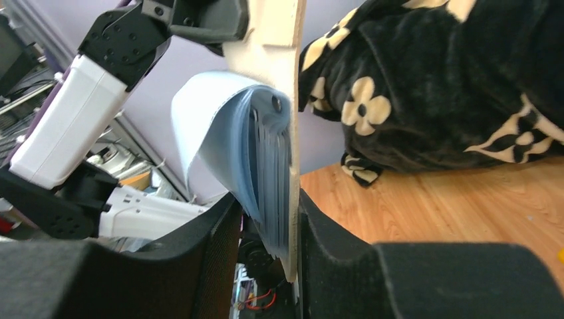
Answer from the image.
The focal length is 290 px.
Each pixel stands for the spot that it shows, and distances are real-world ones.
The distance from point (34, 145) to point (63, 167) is 4 cm.
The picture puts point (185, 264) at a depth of 6 cm.
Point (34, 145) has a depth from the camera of 31 cm.
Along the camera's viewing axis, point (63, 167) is 33 cm out.
